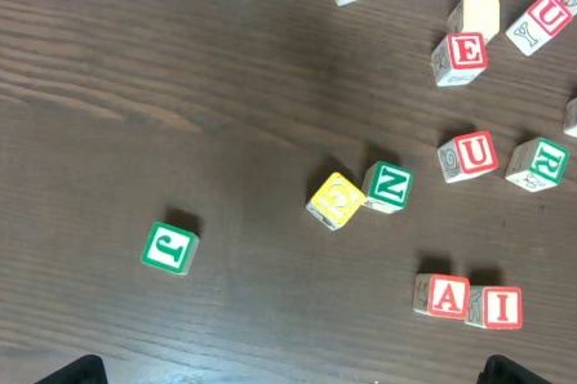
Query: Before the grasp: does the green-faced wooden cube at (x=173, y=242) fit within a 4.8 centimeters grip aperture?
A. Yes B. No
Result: A.
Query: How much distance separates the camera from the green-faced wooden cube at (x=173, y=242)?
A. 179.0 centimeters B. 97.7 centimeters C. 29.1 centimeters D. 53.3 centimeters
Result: C.
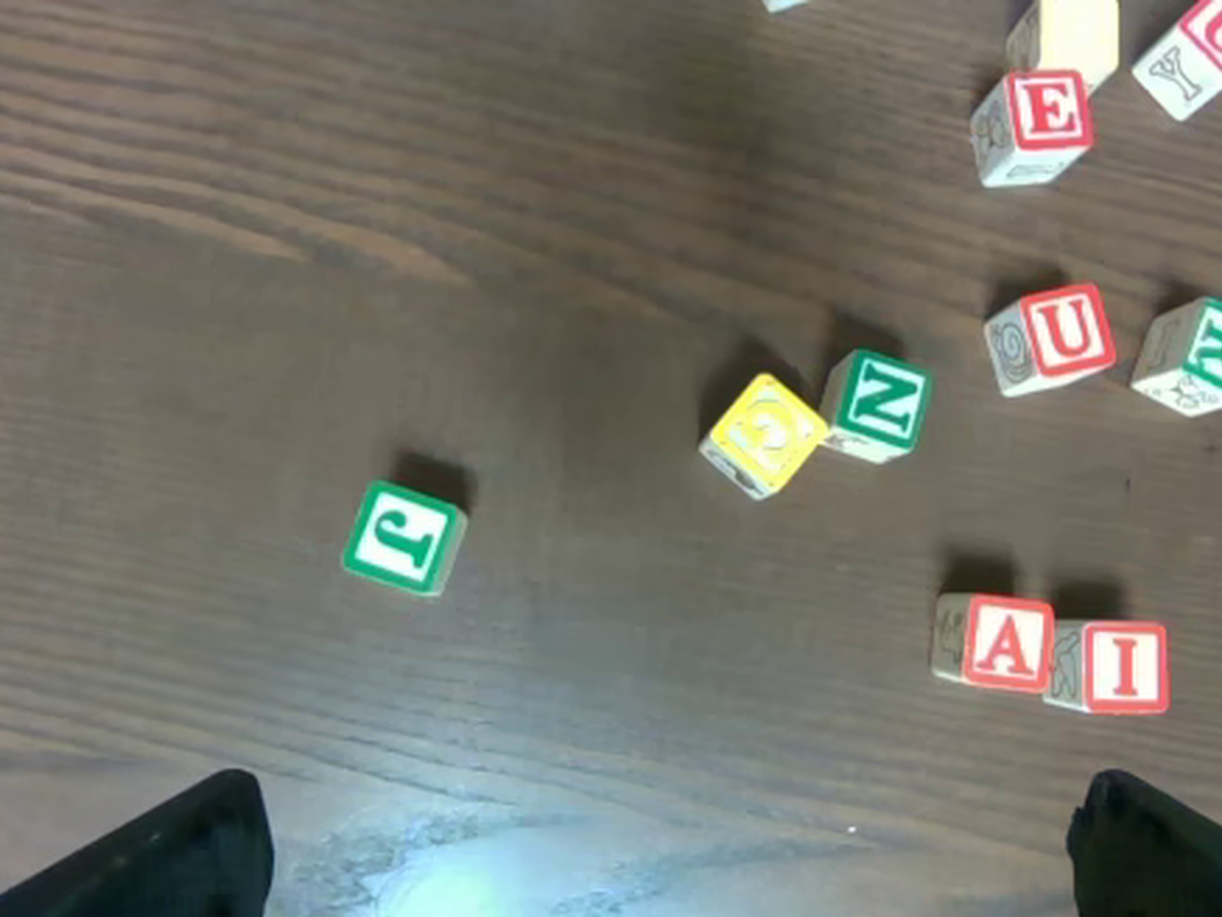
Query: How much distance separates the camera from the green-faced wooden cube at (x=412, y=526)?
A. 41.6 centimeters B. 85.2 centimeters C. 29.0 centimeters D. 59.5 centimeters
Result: C.
